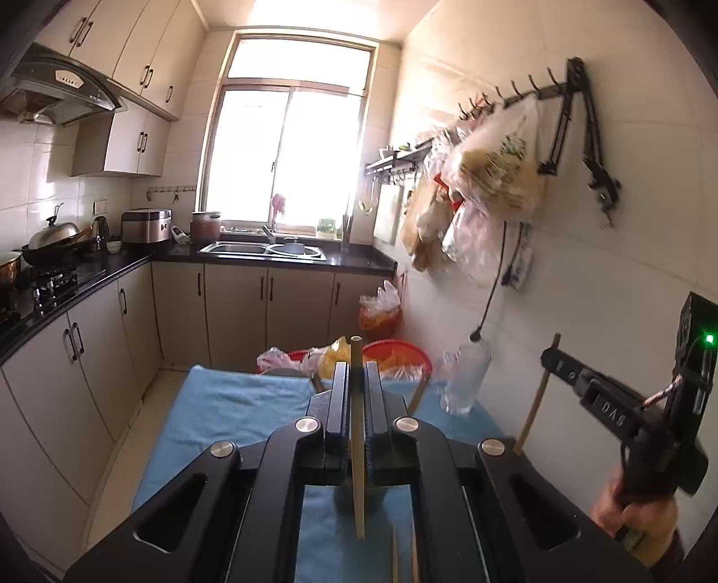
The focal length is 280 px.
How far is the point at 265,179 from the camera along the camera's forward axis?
1.841m

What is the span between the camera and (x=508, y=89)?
598mm

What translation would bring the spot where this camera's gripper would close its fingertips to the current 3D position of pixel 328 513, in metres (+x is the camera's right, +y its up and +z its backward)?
(-0.042, -0.282, -0.185)

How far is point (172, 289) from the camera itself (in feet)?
4.384

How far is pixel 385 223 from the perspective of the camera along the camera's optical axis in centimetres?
168.4

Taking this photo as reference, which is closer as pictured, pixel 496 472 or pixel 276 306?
pixel 496 472

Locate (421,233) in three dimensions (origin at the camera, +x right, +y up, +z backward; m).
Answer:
(0.251, 0.255, -1.035)

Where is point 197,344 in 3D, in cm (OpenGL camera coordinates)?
(-98.4, -28.0, -148.7)

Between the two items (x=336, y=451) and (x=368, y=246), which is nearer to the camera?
(x=336, y=451)

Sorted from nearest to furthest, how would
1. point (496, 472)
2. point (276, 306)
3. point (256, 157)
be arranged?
point (496, 472)
point (276, 306)
point (256, 157)

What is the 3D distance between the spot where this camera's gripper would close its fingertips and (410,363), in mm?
970

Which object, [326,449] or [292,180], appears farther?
[292,180]

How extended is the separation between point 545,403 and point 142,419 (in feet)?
5.734

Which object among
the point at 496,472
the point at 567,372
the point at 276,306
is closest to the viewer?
the point at 496,472

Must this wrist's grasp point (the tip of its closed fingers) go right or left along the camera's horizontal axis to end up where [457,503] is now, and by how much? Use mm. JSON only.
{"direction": "right", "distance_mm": 24}

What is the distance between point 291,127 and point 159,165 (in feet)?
3.408

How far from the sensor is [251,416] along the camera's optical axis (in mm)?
479

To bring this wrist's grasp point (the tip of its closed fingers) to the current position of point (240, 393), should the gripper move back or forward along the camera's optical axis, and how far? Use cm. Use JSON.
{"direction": "forward", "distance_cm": 40.5}

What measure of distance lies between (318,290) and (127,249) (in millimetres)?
1217

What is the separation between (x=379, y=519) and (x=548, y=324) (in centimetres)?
56.6

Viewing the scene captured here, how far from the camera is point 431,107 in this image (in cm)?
115.5

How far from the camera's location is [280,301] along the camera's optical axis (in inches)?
59.23

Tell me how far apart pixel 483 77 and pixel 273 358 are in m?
1.334

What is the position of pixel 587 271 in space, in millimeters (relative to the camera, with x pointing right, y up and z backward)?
(506, 61, -448)

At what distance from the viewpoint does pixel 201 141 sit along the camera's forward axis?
60.12 inches

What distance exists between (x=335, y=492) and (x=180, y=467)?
0.832 feet

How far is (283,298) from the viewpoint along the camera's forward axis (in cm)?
150.4
